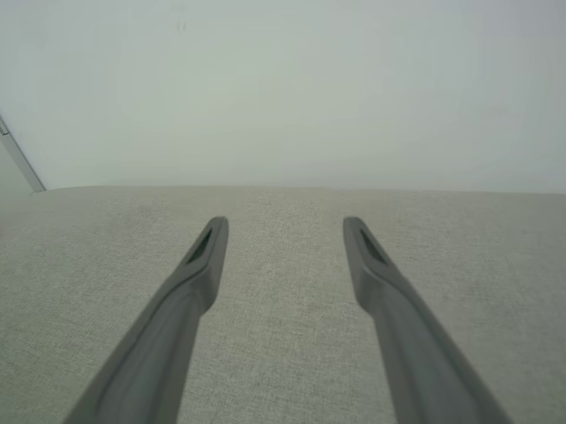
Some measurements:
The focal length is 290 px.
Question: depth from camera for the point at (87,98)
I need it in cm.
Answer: Approx. 66.0 centimetres

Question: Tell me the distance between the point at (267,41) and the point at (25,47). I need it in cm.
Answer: Approx. 59.6 centimetres

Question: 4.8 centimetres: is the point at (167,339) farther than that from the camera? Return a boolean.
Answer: True

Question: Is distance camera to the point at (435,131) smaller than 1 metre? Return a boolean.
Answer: True

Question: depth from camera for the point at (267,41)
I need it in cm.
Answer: Approx. 49.8 centimetres

